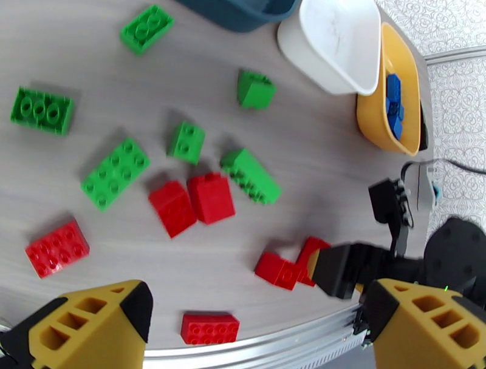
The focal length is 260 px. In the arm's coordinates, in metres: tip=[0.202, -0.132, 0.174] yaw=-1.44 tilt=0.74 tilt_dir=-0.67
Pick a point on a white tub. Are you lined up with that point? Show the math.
White tub: at (330, 39)
Spot straight below the gripper: (154, 232)
Offset right in the image ≈ 0.251 m
Offset up in the image ≈ 0.285 m
Image right, in the arm's axes = (cos(yaw), sin(yaw)) = (cos(-1.44), sin(-1.44)) = (0.130, -0.991)
Image up, in the arm's axes = (-sin(yaw), cos(yaw)) = (0.991, 0.130)
Move = offset right × image right + offset up × image up = 0.251 × (0.130, -0.991) + 0.285 × (0.991, 0.130) = (0.315, -0.212) m
Goal = tip + move = (0.202, -0.132) + (0.315, -0.212) = (0.517, -0.344) m
Distance to move = √(0.315² + (-0.212)²) = 0.380 m
Lined up (within 0.02 m)? 0.380 ≥ 0.02, so no
